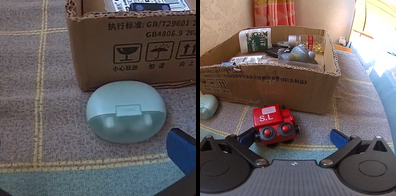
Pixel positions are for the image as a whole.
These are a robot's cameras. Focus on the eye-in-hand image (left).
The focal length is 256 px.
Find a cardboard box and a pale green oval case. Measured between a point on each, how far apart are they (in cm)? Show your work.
Cardboard box: at (189, 48), depth ~ 17.8 cm
Pale green oval case: at (126, 112), depth ~ 17.5 cm
Offset across the image ~ 6.7 cm
Depth offset = 17.8 - 17.5 = 0.3 cm
Straight-line distance = sqrt(offset across the image**2 + depth offset**2) = sqrt(6.7**2 + 0.3**2) = 6.7 cm
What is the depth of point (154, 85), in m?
0.209
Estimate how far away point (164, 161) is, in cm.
17.0
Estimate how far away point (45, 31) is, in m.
0.276
